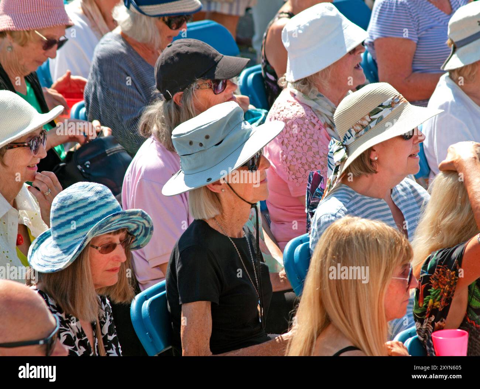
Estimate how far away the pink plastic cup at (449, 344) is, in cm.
217.8
